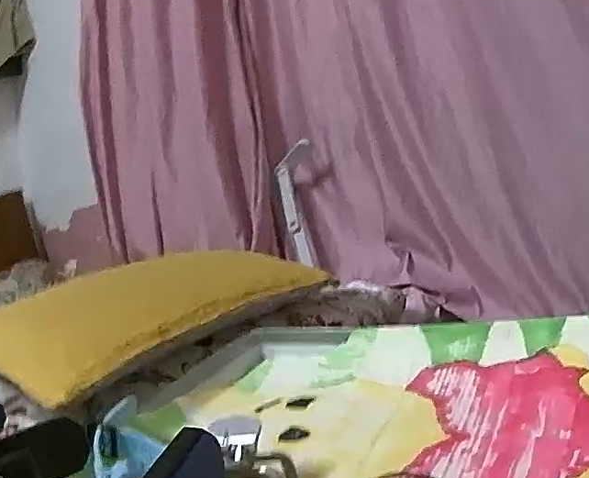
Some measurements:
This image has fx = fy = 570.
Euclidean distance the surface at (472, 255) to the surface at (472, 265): 29 mm
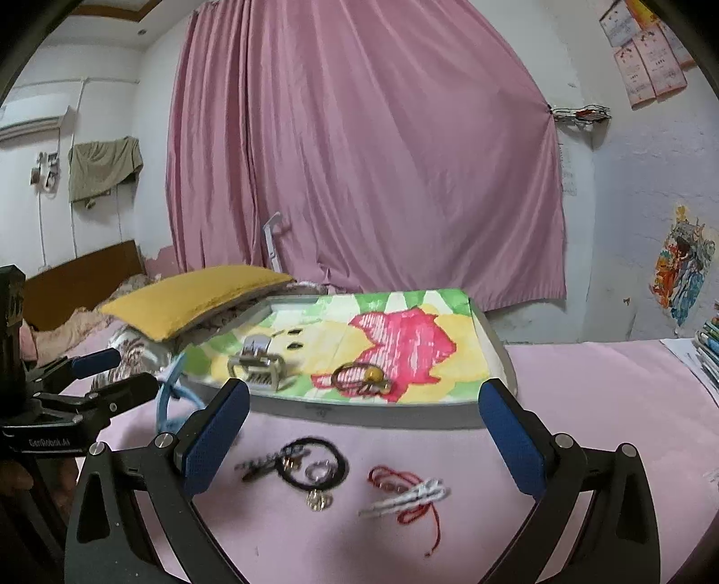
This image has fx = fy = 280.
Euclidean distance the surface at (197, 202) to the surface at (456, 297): 1831 mm
